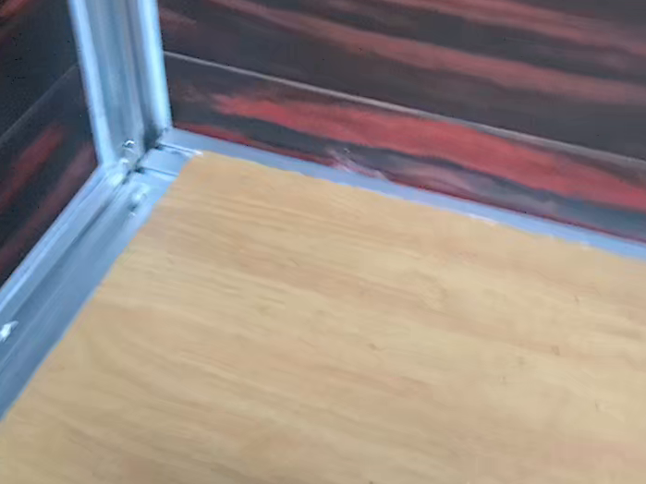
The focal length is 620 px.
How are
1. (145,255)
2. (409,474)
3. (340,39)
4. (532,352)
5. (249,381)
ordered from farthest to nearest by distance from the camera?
(340,39)
(145,255)
(532,352)
(249,381)
(409,474)

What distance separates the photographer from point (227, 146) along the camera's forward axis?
0.482m

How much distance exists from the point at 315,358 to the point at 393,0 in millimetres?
202

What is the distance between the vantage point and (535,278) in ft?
1.309

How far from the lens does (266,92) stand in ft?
1.499

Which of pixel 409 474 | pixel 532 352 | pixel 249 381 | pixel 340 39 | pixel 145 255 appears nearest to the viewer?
pixel 409 474

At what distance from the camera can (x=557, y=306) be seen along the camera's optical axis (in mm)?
383

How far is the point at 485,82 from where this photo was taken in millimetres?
412

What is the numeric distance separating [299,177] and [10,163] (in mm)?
189

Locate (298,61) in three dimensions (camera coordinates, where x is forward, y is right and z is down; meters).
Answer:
(0.436, -0.017, -0.106)

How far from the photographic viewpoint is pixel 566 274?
402mm

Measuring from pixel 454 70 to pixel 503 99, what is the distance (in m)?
0.035

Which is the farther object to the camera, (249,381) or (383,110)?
(383,110)

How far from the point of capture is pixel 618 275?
404 millimetres

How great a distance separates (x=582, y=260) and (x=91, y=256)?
12.35 inches

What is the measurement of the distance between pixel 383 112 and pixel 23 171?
0.781 feet

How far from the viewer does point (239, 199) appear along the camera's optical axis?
43.8 cm

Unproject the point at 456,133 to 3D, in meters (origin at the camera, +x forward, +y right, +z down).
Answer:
(0.439, 0.088, -0.063)

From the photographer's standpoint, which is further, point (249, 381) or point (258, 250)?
point (258, 250)

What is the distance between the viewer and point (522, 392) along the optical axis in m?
0.334

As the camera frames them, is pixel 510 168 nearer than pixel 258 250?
No

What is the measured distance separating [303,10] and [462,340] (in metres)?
0.213

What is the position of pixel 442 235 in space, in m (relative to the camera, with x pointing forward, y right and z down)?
(0.422, 0.078, 0.000)
